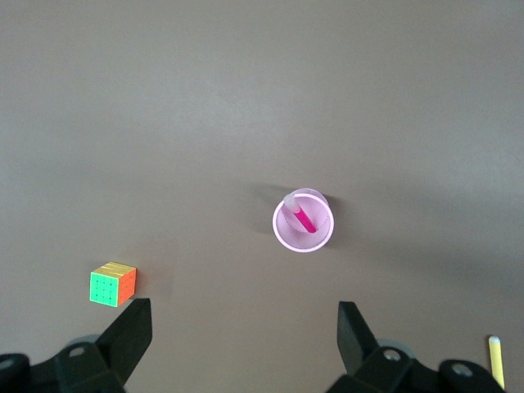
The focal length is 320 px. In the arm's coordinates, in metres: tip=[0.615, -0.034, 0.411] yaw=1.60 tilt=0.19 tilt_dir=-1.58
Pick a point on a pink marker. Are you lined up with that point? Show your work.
Pink marker: at (302, 219)
Spot straight below the gripper: (300, 220)
Error right in the picture ≈ 0.003 m
Error up in the picture ≈ 0.004 m
Picture right, in the arm's axes = (cos(yaw), sin(yaw)) = (cos(1.60), sin(1.60)) = (-0.029, 1.000)
Picture up, in the arm's axes = (-sin(yaw), cos(yaw)) = (-1.000, -0.029)
Move = error right * picture right + error up * picture up = 0.003 * (-0.029, 1.000) + 0.004 * (-1.000, -0.029) = (-0.004, 0.003) m
Target = tip + move = (0.615, -0.034) + (-0.004, 0.003) = (0.611, -0.031) m
Length of the move = sqrt((-0.004)^2 + 0.003^2) = 0.005 m
Lined up (within 0.02 m)? 0.005 < 0.02, so yes
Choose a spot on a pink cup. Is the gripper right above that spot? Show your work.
Pink cup: at (278, 230)
Spot straight below the gripper: (300, 220)
Error right in the picture ≈ -0.032 m
Error up in the picture ≈ -0.012 m
Picture right, in the arm's axes = (cos(yaw), sin(yaw)) = (cos(1.60), sin(1.60)) = (-0.029, 1.000)
Picture up, in the arm's axes = (-sin(yaw), cos(yaw)) = (-1.000, -0.029)
Move = error right * picture right + error up * picture up = -0.032 * (-0.029, 1.000) + (-0.012) * (-1.000, -0.029) = (0.013, -0.032) m
Target = tip + move = (0.615, -0.034) + (0.013, -0.032) = (0.628, -0.066) m
Length of the move = sqrt(0.013^2 + (-0.032)^2) = 0.035 m
Lined up (within 0.02 m)? 0.035 >= 0.02, so no
